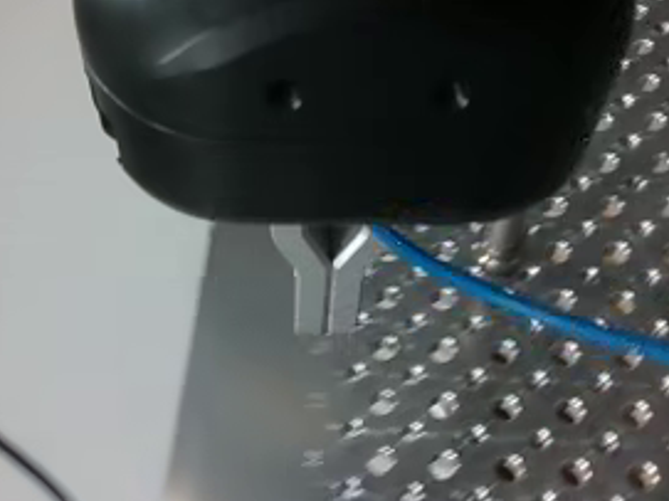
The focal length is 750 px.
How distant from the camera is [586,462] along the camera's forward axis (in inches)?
9.61

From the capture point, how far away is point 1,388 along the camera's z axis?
0.272 meters

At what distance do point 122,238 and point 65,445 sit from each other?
88 mm

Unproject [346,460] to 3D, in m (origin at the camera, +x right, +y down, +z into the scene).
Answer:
(0.004, 0.070, 0.249)

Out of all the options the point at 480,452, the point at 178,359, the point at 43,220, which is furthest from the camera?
the point at 43,220

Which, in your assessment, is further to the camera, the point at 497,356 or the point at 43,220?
the point at 43,220

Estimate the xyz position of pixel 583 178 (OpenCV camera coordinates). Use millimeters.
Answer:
(95, -27, 300)

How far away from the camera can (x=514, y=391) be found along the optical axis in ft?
0.847

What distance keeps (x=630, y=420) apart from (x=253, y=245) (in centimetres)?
14.7

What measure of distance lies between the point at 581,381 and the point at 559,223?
6.3cm

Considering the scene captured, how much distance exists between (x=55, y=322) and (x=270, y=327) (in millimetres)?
85

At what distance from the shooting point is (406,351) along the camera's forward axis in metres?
0.268

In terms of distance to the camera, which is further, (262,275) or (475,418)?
(262,275)

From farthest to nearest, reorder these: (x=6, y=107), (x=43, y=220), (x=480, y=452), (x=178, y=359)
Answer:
(x=6, y=107)
(x=43, y=220)
(x=178, y=359)
(x=480, y=452)

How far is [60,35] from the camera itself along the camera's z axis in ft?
1.210

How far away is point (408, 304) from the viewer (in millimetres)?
278

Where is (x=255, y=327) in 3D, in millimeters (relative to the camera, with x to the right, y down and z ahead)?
(-29, 29, 277)

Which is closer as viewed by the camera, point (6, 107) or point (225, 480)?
point (225, 480)

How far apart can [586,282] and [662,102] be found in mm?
91

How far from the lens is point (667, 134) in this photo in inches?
12.13

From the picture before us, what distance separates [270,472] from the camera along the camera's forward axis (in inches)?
9.78

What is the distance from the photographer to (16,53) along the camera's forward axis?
365 mm
